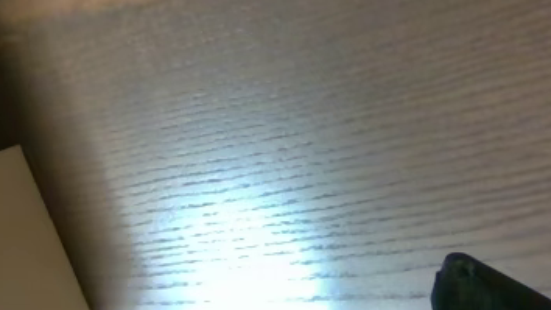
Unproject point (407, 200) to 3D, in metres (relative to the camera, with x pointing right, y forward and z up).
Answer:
(0.058, 0.244, -0.020)

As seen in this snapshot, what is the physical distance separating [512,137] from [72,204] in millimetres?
216

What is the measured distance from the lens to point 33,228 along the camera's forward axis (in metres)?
0.25

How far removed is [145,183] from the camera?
0.26 meters

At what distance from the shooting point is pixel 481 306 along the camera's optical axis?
0.09m

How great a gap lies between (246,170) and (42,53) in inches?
4.77

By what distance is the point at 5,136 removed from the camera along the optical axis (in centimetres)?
26.0

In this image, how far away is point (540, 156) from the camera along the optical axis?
23.2 centimetres

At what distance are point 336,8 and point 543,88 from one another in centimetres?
9.0

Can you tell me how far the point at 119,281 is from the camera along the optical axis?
276mm

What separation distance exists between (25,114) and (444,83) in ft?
0.68

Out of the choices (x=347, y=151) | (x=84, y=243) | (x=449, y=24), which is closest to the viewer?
(x=449, y=24)

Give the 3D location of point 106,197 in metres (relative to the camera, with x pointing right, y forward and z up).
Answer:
(-0.090, 0.263, -0.023)

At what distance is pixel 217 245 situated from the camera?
0.26m

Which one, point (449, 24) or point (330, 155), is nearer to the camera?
point (449, 24)

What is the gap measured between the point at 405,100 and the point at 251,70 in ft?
0.23

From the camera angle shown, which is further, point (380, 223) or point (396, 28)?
point (380, 223)

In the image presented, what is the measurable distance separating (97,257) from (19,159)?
2.71 inches

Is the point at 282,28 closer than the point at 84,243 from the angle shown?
Yes

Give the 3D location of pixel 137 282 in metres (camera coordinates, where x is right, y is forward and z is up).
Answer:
(-0.076, 0.275, -0.070)

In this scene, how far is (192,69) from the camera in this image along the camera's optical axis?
9.35 inches

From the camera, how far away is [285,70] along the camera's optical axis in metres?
0.23

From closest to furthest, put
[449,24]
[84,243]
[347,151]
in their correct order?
[449,24] < [347,151] < [84,243]
